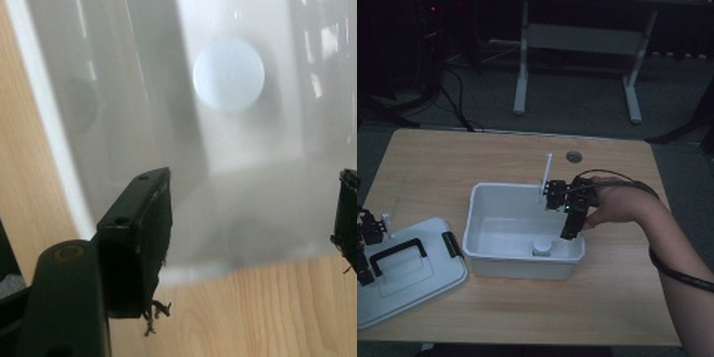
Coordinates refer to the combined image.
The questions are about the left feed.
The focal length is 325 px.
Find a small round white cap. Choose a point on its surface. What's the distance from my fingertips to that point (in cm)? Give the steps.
Where the fingertips would meet: at (248, 197), depth ≈ 11.2 cm
Small round white cap: at (228, 73), depth ≈ 22.2 cm
Ahead = object depth − fingertip depth = 22.2 − 11.2 = 11.0 cm
Right of the fingertips ≈ -0.5 cm
Down from the fingertips ≈ -7.8 cm
Straight-line distance = √(ahead² + right² + down²) = √(11.0² + (-0.5)² + (-7.8)²) = 13.5 cm
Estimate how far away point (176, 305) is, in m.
0.281
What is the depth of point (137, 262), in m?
0.073
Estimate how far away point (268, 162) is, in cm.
25.0
